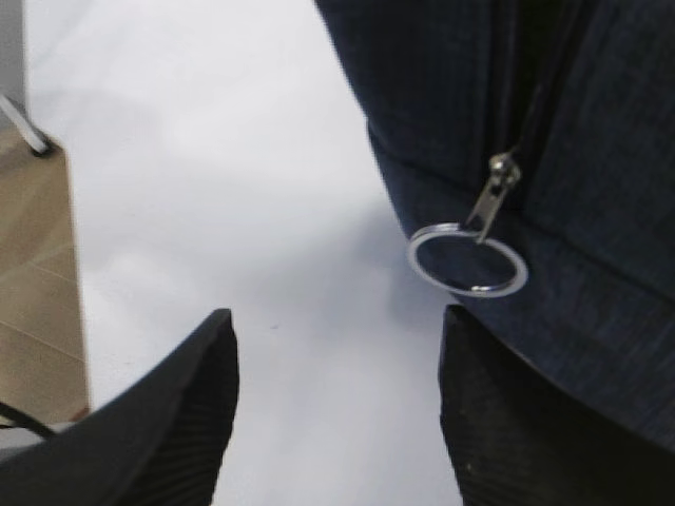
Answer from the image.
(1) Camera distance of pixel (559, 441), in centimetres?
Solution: 6.9 cm
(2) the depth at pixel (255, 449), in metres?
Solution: 0.201 m
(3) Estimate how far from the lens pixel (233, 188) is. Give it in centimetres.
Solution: 27.0 cm
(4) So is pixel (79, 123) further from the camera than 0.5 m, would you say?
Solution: no
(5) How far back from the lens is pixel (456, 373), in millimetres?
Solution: 103 mm
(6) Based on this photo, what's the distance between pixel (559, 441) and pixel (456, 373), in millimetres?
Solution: 34 mm
